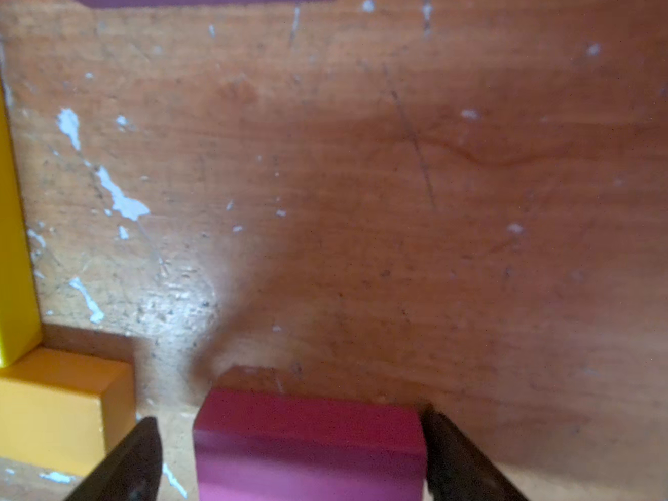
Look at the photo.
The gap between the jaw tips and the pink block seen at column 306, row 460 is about 0.009 metres.
